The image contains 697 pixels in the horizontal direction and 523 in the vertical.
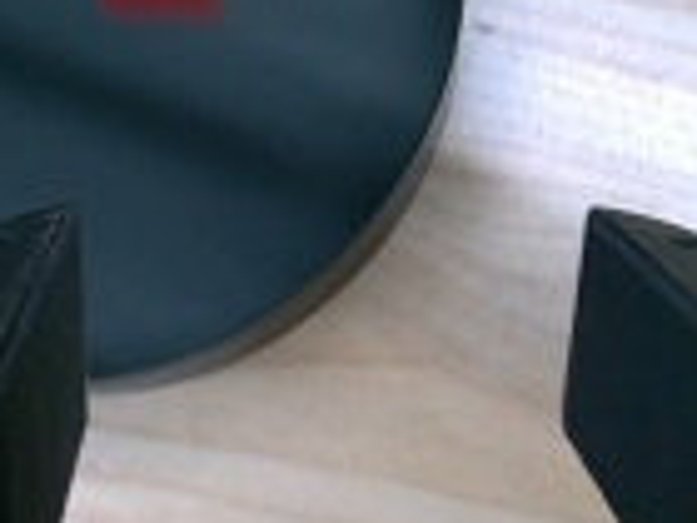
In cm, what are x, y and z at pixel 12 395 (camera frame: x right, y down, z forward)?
(-2.4, 1.0, 7.6)

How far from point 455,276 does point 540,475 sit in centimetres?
4.0

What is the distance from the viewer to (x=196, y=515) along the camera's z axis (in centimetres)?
20.7

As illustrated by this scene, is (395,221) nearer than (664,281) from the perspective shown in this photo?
No

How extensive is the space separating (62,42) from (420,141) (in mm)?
83

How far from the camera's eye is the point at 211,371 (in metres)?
0.208

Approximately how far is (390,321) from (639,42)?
7.4 cm

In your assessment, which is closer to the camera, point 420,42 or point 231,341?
point 231,341

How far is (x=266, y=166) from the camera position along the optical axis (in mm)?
217

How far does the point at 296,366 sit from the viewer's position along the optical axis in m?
0.211

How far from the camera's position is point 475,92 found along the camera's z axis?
0.219m

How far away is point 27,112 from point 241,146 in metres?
0.047

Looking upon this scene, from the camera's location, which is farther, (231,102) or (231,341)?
(231,102)

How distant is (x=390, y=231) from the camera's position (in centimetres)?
21.1

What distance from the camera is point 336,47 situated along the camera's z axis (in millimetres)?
220

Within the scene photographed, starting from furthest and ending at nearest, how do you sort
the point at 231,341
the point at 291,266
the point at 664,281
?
the point at 291,266
the point at 231,341
the point at 664,281

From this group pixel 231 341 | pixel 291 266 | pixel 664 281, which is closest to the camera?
pixel 664 281

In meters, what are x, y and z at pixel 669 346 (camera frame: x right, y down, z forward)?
(0.026, 0.007, 0.091)

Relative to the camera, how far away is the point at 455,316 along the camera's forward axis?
0.211 m

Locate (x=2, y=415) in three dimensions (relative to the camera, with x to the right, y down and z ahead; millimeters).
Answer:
(-24, 11, 73)

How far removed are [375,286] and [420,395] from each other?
0.023 meters

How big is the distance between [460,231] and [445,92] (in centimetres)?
3.0

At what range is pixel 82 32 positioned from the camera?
22.5cm
